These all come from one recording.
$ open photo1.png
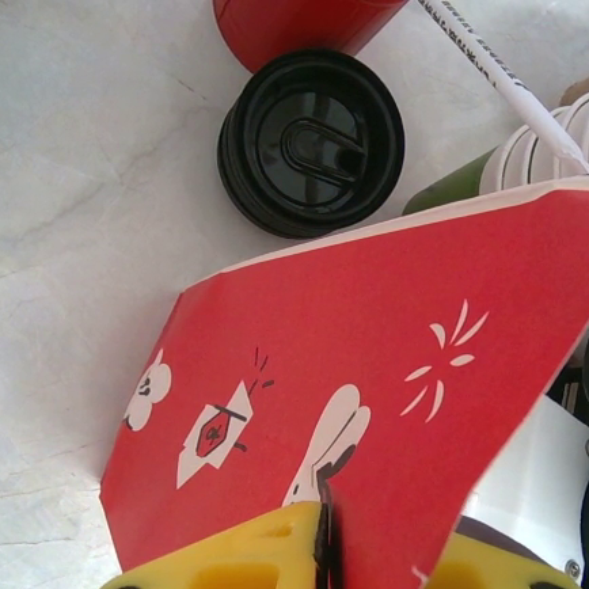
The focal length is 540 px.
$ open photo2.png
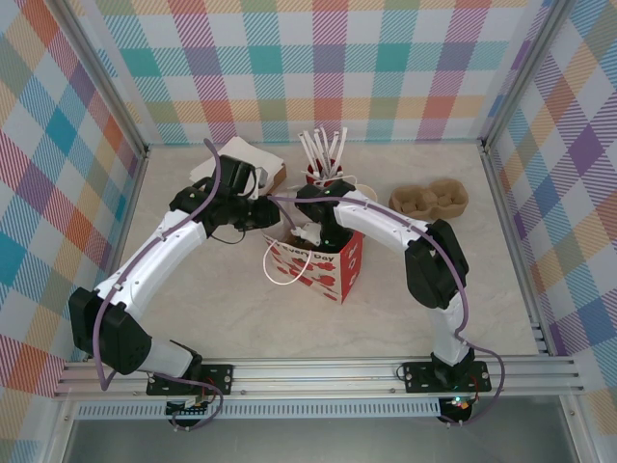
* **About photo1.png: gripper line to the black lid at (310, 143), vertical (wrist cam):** Up by 4 centimetres.
